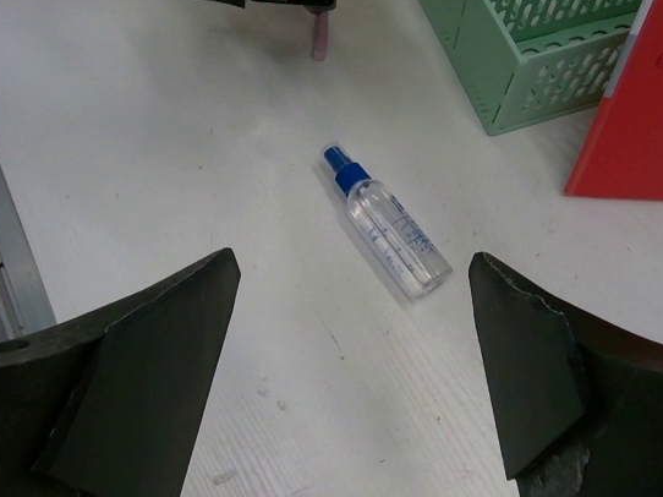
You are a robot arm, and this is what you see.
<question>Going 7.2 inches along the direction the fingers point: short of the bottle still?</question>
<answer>Nope.</answer>
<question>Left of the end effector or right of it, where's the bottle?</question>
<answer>right</answer>
